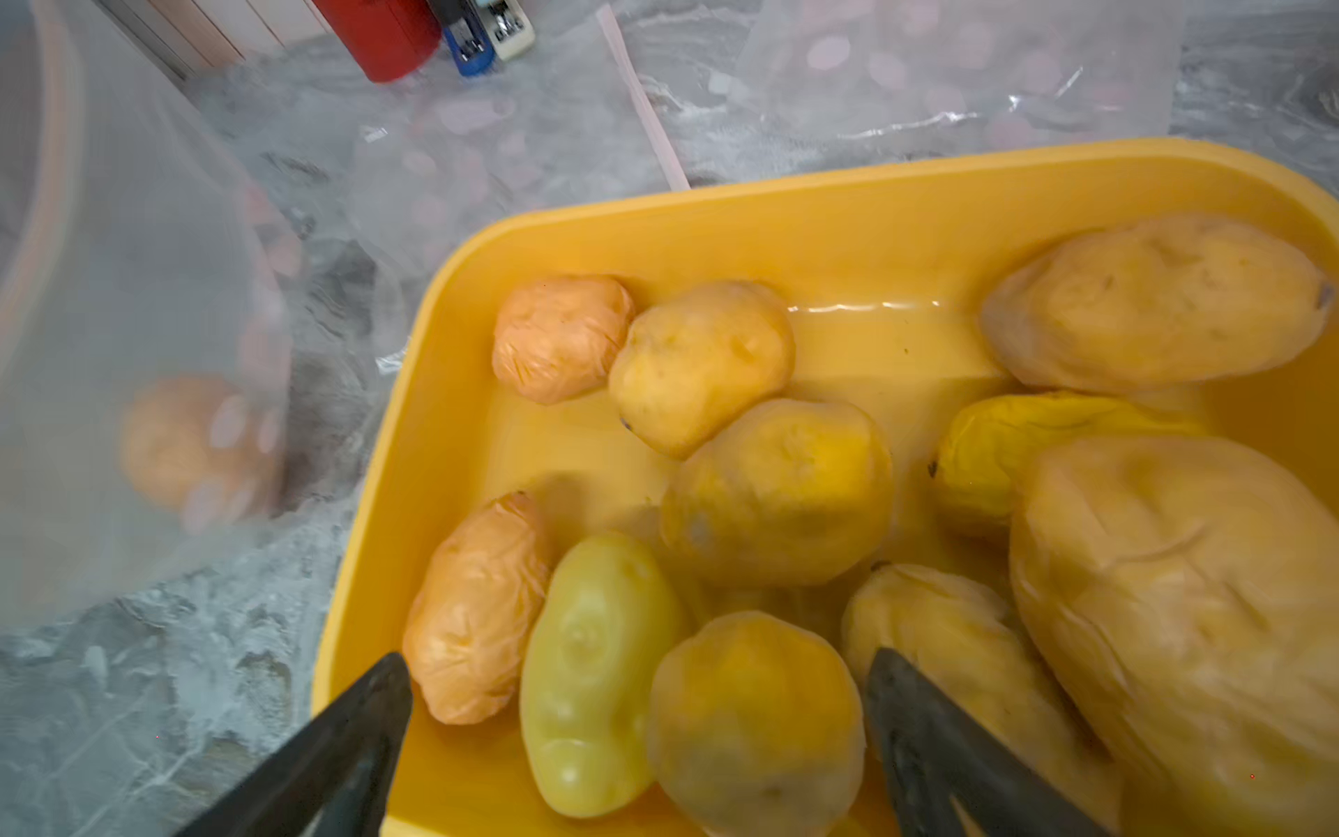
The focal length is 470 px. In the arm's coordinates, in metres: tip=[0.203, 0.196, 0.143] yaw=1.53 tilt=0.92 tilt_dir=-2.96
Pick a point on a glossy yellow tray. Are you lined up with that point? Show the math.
Glossy yellow tray: pixel (886, 248)
Spot straight below the gripper: (690, 668)
Error right in the image: about 0.094 m
Error up in the image: about 0.172 m
Image right, in the arm's axes = (cos(yaw), sin(yaw)) = (cos(1.53), sin(1.53)) = (0.041, 0.999)
Image up, in the arm's axes = (-sin(yaw), cos(yaw)) = (-0.999, 0.041)
Move = error right * image right + error up * image up = 0.094 * (0.041, 0.999) + 0.172 * (-0.999, 0.041) = (-0.168, 0.101) m
New position = tip + move = (0.203, 0.196) + (-0.168, 0.101) = (0.035, 0.297) m
Length of the move = sqrt((-0.168)^2 + 0.101^2) = 0.196 m
Lined up (within 0.02 m)? 0.196 >= 0.02, so no
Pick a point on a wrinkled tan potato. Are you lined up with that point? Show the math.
Wrinkled tan potato: pixel (1169, 300)
Spot straight below the gripper: (690, 668)
Error right in the image: about 0.160 m
Error up in the image: about 0.103 m
Image right, in the arm's axes = (cos(yaw), sin(yaw)) = (cos(1.53), sin(1.53)) = (0.041, 0.999)
Image up, in the arm's axes = (-sin(yaw), cos(yaw)) = (-0.999, 0.041)
Move = error right * image right + error up * image up = 0.160 * (0.041, 0.999) + 0.103 * (-0.999, 0.041) = (-0.096, 0.164) m
New position = tip + move = (0.203, 0.196) + (-0.096, 0.164) = (0.107, 0.360) m
Length of the move = sqrt((-0.096)^2 + 0.164^2) = 0.190 m
Lined up (within 0.02 m)? 0.190 >= 0.02, so no
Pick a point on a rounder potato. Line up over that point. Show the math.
Rounder potato: pixel (708, 353)
Spot straight below the gripper: (690, 668)
Error right in the image: about 0.008 m
Error up in the image: about 0.112 m
Image right, in the arm's axes = (cos(yaw), sin(yaw)) = (cos(1.53), sin(1.53)) = (0.041, 0.999)
Image up, in the arm's axes = (-sin(yaw), cos(yaw)) = (-0.999, 0.041)
Move = error right * image right + error up * image up = 0.008 * (0.041, 0.999) + 0.112 * (-0.999, 0.041) = (-0.112, 0.013) m
New position = tip + move = (0.203, 0.196) + (-0.112, 0.013) = (0.091, 0.209) m
Length of the move = sqrt((-0.112)^2 + 0.013^2) = 0.113 m
Lined up to begin with (within 0.02 m)? 0.113 >= 0.02, so no
